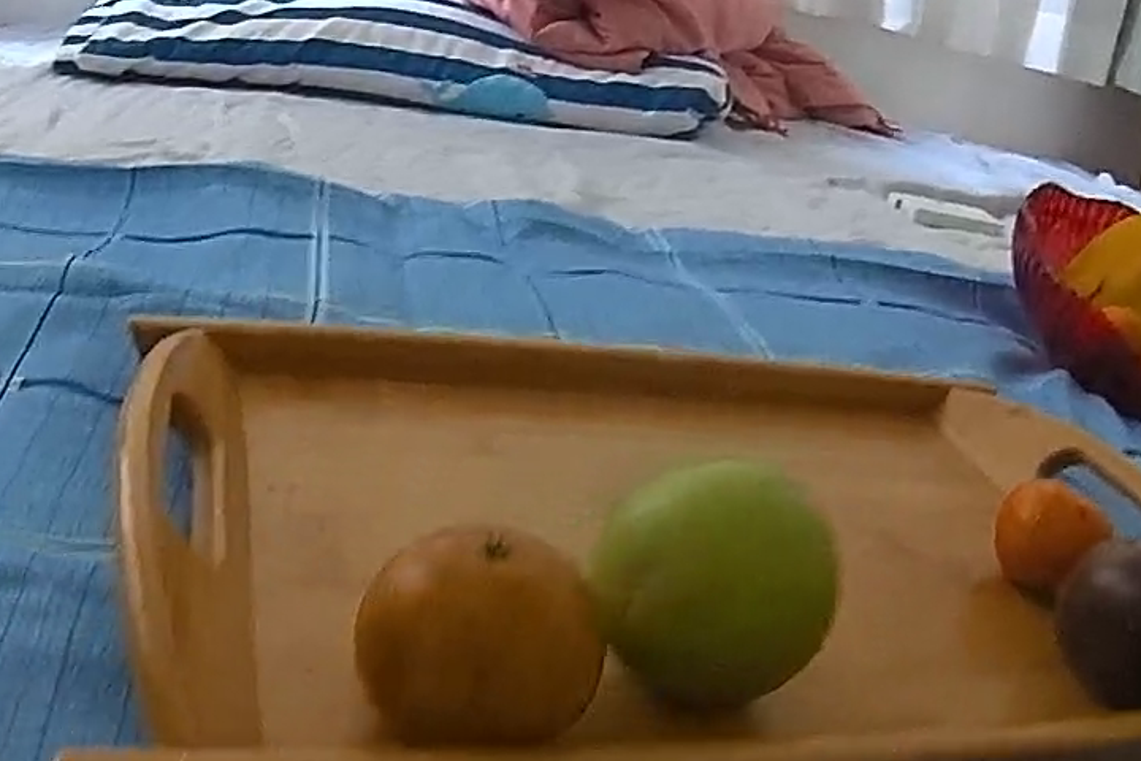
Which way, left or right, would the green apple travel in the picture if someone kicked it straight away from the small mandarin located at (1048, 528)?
left
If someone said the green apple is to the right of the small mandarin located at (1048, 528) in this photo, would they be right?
no
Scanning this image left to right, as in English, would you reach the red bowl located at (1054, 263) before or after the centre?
after
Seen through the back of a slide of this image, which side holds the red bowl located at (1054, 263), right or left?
left
